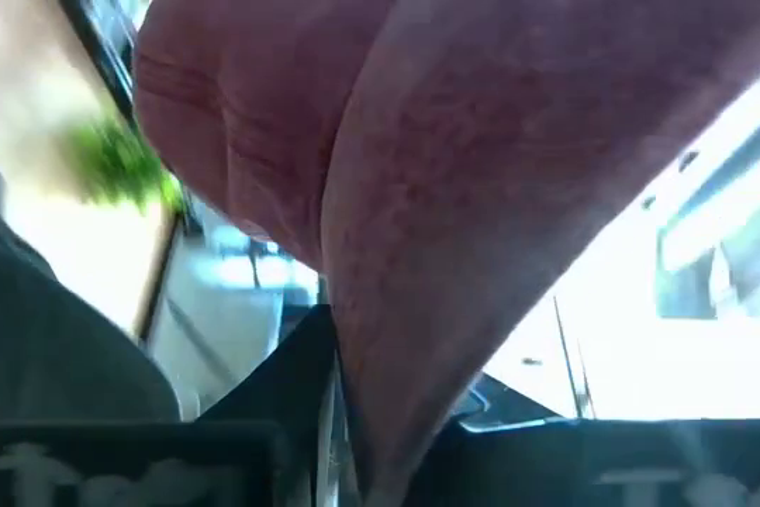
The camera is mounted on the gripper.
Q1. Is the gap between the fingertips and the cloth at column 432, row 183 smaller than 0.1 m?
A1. yep

